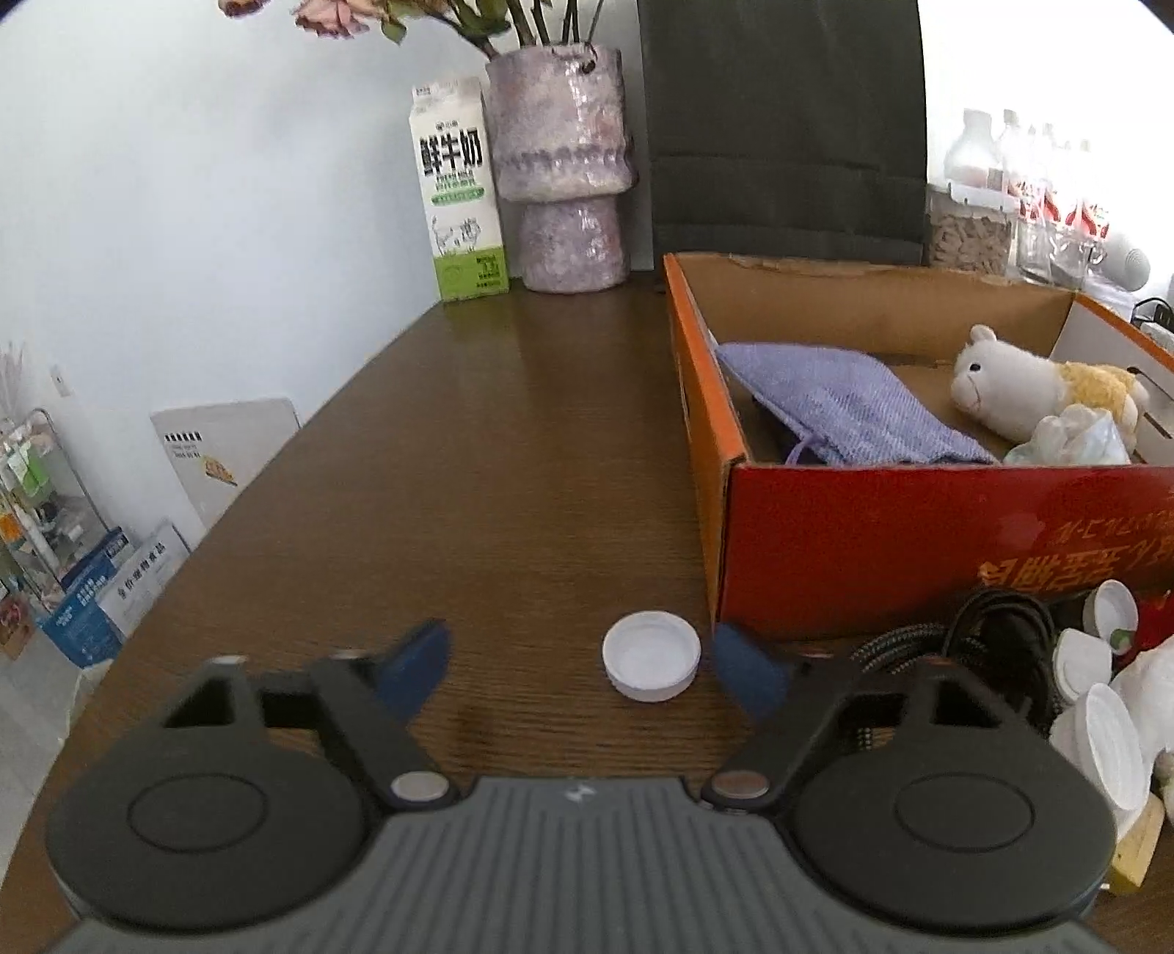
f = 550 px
Quick one: is the white cap seen at (650, 650) under 1.3cm wide? (yes/no)
Answer: No
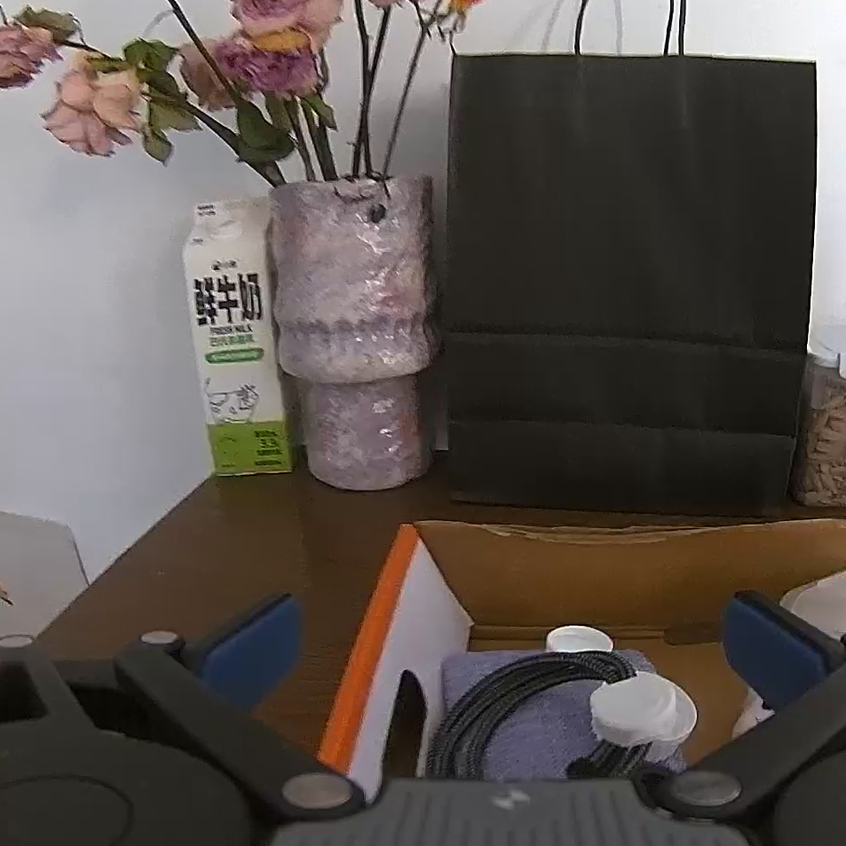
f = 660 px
Quick one: is the vase seen at (353, 297) under 22cm wide? (yes/no)
Answer: Yes
